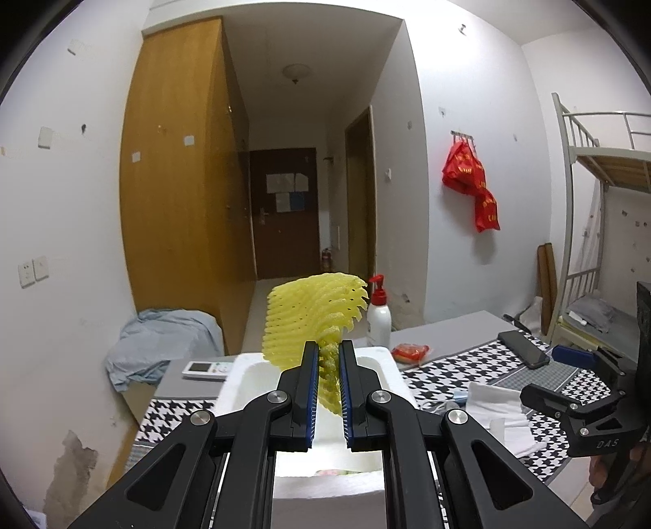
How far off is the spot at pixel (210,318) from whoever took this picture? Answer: 1.32 m.
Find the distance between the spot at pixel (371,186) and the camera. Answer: 2.17 m.
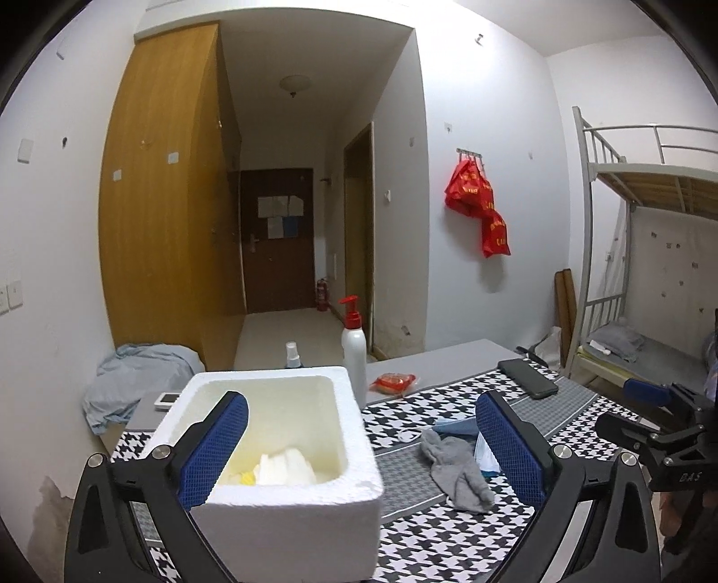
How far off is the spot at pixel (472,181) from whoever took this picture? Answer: 1.34 m.
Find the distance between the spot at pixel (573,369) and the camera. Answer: 1.23 m.
